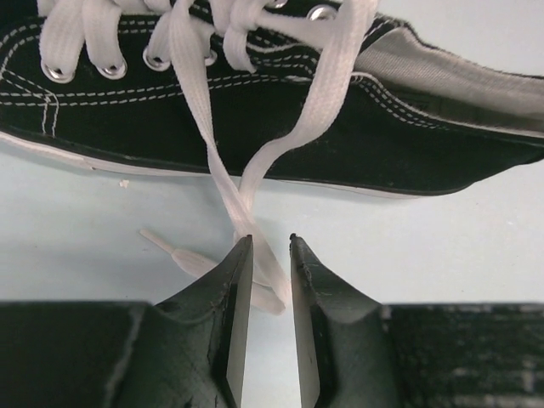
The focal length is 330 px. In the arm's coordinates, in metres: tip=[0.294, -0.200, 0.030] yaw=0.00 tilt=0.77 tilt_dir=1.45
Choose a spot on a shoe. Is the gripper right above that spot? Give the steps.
Shoe: at (382, 127)
Going straight down, the gripper lands at: (267, 238)
Offset right in the image: about 0.040 m
Offset up in the image: about 0.050 m
Image right, in the arm's axes = (cos(yaw), sin(yaw)) = (cos(0.00), sin(0.00)) = (1.000, 0.000)
Image up, in the arm's axes = (-sin(yaw), cos(yaw)) = (0.000, 1.000)
Move = offset right * image right + offset up * image up = 0.040 * (1.000, 0.000) + 0.050 * (0.000, 1.000) = (0.040, 0.050) m
Target = tip + move = (0.294, -0.200) + (0.040, 0.050) = (0.334, -0.150) m
Length of the move = sqrt(0.040^2 + 0.050^2) = 0.064 m
Lined up (within 0.02 m)? 0.064 >= 0.02, so no
